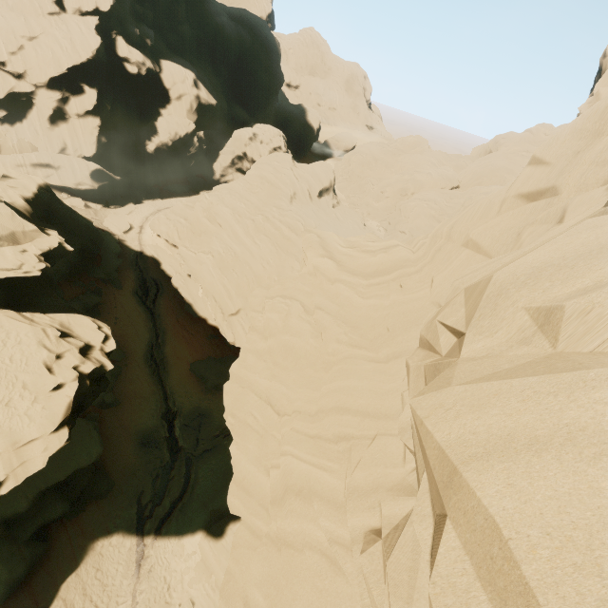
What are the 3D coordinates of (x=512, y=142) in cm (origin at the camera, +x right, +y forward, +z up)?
(4068, 5931, 3142)

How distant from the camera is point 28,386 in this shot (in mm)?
12203

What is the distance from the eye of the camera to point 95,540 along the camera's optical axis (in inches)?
870

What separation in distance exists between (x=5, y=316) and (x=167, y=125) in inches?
1777

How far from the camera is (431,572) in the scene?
2.06 meters

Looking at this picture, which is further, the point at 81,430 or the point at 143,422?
the point at 143,422

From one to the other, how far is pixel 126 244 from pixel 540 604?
158ft

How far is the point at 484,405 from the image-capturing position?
2.17m

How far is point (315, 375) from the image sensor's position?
12.7 metres

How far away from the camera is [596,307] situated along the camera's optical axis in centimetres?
217

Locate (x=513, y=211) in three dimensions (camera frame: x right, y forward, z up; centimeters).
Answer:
(560, 812, 248)

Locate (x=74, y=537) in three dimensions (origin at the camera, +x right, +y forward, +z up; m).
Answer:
(-16.32, 21.62, -16.59)

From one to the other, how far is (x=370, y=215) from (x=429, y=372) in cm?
6585

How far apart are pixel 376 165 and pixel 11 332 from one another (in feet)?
238

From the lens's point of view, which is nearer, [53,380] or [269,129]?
[53,380]

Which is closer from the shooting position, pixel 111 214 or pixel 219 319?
pixel 219 319

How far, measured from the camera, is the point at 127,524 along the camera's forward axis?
23453 millimetres

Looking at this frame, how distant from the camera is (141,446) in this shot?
27891 millimetres

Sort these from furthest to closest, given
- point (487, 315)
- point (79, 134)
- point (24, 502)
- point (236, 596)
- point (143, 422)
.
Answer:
point (79, 134) → point (143, 422) → point (24, 502) → point (236, 596) → point (487, 315)

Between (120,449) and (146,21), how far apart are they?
2434 inches

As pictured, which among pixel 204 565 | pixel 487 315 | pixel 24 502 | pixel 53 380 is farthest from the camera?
pixel 204 565

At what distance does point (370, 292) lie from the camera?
13.3m

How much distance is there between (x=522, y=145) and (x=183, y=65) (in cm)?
6326
